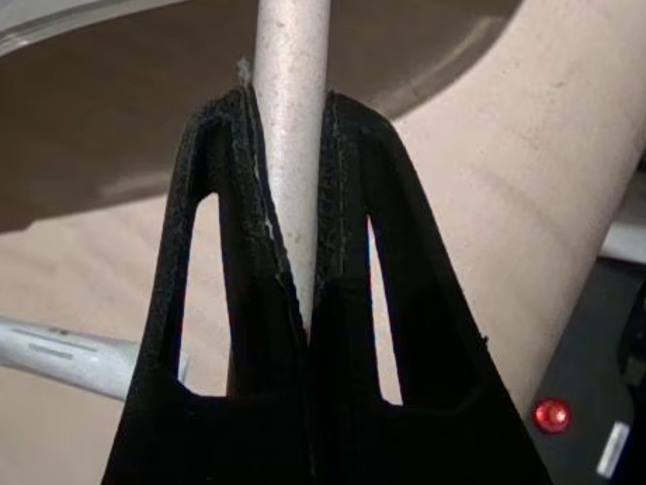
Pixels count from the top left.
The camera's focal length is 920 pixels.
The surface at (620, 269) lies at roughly 785mm from the camera.
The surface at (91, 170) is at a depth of 254mm.
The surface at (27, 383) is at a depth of 242mm.
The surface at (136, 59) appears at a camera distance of 261mm.
